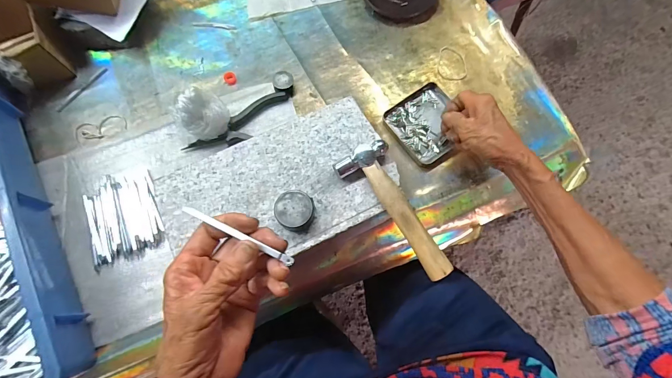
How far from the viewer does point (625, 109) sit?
109.9cm

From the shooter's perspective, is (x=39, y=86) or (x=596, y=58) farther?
(x=596, y=58)

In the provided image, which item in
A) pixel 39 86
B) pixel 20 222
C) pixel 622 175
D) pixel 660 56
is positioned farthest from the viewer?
pixel 660 56

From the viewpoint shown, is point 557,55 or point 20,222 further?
point 557,55

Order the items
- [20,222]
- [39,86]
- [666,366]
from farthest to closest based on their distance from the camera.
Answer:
[39,86], [20,222], [666,366]

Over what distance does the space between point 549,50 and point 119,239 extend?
1504 mm

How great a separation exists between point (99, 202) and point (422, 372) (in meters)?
0.442

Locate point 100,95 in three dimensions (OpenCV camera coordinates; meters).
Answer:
(-0.347, -0.138, 0.470)

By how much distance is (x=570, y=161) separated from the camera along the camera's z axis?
43.4 centimetres

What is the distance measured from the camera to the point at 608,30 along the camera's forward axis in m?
1.259

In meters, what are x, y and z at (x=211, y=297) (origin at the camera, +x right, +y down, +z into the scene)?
(-0.077, 0.068, 0.198)

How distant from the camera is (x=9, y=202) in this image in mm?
329

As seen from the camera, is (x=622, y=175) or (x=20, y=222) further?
(x=622, y=175)

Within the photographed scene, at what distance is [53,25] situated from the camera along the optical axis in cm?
46.9

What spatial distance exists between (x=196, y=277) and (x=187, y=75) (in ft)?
1.222

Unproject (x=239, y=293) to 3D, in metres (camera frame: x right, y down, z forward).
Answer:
(-0.070, 0.076, 0.232)

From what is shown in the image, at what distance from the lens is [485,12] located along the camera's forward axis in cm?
49.6

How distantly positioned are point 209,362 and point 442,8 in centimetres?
57.4

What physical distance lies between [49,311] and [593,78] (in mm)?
1586

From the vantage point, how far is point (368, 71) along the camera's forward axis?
0.480 metres

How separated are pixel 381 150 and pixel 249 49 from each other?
302 mm

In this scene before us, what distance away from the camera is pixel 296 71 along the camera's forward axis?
0.478 m

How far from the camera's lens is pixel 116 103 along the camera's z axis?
1.522ft
